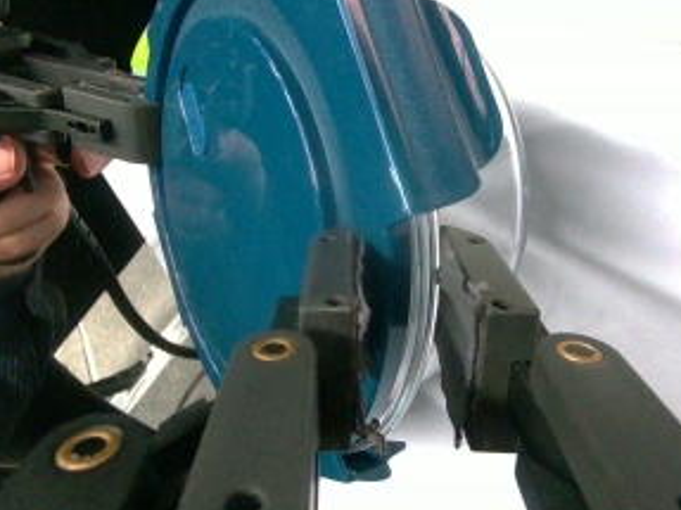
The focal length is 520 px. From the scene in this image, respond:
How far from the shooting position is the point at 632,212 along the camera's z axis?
171mm

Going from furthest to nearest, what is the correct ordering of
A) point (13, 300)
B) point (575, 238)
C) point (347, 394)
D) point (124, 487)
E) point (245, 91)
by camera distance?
point (13, 300) > point (575, 238) > point (245, 91) > point (347, 394) > point (124, 487)

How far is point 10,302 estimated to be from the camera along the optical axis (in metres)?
0.29

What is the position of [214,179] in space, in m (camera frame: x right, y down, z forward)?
(-0.046, -0.028, 0.190)

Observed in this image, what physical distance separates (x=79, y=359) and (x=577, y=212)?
1.89m

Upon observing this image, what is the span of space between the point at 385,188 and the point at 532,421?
0.05 metres

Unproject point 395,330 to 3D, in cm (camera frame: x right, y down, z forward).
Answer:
(1.1, 1.5, 10.3)

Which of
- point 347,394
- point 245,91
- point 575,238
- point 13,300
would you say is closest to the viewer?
point 347,394

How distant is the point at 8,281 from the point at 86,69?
0.13 meters

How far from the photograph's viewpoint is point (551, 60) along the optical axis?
0.22 meters

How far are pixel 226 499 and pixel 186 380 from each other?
4.644 ft

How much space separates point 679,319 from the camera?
149mm

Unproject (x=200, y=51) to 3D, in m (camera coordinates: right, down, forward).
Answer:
(-0.047, -0.069, 0.173)

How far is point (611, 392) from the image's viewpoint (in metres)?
0.06

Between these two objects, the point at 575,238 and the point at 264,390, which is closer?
the point at 264,390

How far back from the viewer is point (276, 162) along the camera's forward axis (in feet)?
0.49

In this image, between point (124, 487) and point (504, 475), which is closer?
point (124, 487)

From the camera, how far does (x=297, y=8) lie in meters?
0.10

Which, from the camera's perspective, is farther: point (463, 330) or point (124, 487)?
point (463, 330)

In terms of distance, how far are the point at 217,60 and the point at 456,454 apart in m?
0.15

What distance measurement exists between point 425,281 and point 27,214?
0.22m

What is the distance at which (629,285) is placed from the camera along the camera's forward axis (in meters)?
0.16

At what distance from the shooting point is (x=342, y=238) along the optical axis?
9.8cm
